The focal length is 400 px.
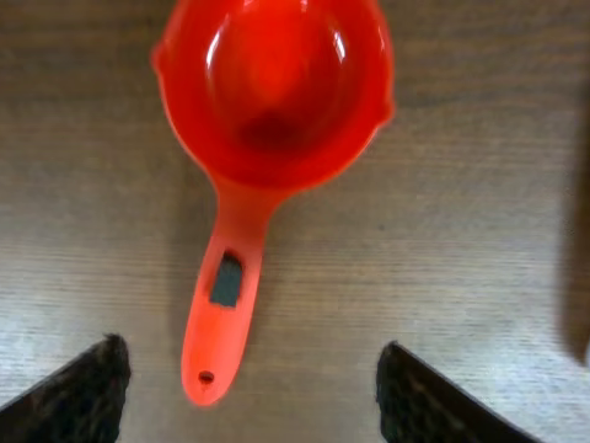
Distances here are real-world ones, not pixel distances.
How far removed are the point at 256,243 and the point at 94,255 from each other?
6.1 cm

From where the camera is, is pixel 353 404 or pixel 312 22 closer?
pixel 312 22

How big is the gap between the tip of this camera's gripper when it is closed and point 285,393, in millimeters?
72

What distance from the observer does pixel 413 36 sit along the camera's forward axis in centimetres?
12.7

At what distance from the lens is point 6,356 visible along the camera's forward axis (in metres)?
0.147

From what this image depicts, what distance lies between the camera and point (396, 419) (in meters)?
0.085

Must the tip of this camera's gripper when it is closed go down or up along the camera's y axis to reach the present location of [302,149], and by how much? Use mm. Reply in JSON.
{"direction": "up", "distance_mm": 57}

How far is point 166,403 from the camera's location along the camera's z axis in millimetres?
156

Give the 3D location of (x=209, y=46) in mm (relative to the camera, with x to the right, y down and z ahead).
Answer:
(-27, -54, 122)

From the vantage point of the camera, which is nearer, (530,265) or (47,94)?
(47,94)

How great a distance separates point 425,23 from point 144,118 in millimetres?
94

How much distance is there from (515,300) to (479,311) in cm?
1.3

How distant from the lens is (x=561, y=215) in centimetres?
14.5

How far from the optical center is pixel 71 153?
0.425 feet

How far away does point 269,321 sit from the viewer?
14.9 cm

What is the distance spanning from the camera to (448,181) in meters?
0.140

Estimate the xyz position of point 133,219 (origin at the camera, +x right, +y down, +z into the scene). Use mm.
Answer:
(-57, -1, 137)

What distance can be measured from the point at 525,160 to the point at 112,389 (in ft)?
0.463

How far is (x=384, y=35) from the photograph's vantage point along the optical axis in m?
0.121

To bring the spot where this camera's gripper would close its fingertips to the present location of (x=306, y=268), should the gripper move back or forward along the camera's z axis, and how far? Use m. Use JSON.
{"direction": "forward", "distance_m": 0.050}

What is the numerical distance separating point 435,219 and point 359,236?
2.7 centimetres

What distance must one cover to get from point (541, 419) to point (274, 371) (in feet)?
0.356

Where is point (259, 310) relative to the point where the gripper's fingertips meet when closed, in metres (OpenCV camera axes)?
(-0.004, -0.001, 0.053)

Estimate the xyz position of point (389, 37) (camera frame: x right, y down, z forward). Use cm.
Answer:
(2.8, -5.6, 12.5)

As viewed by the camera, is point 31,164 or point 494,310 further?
point 494,310
